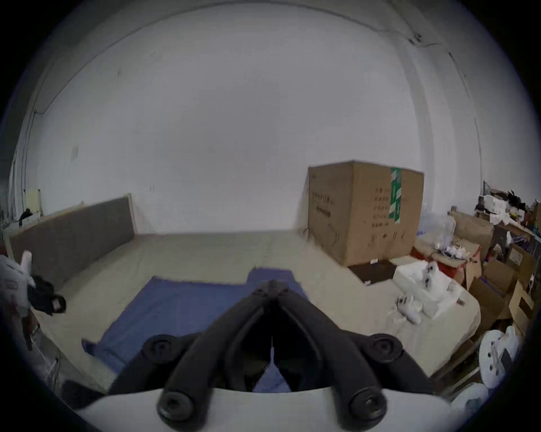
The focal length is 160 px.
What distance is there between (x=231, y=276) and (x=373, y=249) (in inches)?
27.11

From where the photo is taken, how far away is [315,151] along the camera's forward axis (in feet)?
3.76

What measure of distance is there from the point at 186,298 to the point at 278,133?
1155 mm

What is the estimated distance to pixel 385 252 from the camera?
0.69m

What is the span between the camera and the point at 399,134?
3.777 ft

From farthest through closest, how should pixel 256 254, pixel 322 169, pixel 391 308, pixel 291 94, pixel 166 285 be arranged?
pixel 291 94 > pixel 322 169 > pixel 256 254 > pixel 166 285 > pixel 391 308

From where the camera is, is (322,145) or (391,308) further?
(322,145)

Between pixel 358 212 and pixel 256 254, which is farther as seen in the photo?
pixel 256 254

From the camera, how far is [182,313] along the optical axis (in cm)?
40.4

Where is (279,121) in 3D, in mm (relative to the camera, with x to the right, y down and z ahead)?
(65, -711, 1066)

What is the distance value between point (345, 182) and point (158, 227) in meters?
1.41

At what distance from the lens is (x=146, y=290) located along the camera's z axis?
1.570ft

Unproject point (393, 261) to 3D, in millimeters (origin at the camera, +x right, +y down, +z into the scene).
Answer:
(659, 245, 674)

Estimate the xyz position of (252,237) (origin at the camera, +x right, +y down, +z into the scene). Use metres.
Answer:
(-0.122, 0.147, 1.099)

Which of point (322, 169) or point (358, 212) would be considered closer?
point (358, 212)

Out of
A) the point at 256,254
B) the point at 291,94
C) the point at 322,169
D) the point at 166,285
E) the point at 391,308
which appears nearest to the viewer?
the point at 391,308

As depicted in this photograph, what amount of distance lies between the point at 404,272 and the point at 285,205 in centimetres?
92.2

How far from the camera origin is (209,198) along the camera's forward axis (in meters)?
1.15

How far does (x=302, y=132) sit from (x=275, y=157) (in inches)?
11.57

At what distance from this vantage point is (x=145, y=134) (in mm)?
957

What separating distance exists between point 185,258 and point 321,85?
1.61 metres

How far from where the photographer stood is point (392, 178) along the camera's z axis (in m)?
0.60

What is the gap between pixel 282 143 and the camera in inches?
43.70
